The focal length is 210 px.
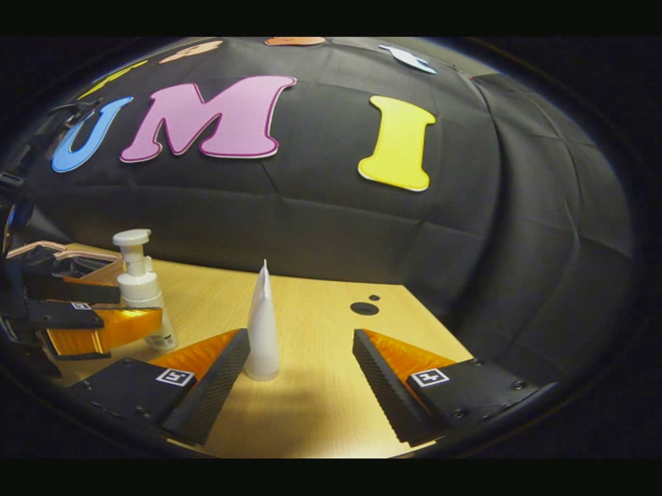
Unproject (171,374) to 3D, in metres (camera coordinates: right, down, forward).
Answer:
(-0.067, 0.061, 0.051)

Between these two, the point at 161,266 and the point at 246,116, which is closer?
the point at 246,116

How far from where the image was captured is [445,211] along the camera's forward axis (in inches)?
18.56

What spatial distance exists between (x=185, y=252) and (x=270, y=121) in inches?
15.82

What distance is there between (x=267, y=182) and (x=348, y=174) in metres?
0.161

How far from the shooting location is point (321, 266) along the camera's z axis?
502 mm

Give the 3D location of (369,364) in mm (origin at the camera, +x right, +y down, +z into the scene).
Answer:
(25, 76, 103)

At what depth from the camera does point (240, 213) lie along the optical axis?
40.5 cm

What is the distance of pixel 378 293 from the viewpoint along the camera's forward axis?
0.488 metres

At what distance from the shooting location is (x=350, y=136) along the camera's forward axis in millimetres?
360

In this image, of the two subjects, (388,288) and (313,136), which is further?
(388,288)

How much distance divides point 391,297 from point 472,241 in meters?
0.348

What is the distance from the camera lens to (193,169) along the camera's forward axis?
12.95 inches

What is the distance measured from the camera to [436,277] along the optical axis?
1.877 ft

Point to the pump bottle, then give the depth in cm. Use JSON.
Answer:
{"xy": [141, 286], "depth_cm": 13.0}

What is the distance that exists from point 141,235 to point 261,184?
11.21 inches

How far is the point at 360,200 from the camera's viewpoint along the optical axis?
430 mm

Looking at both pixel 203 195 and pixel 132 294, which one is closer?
pixel 132 294

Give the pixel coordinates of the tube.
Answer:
(263, 324)
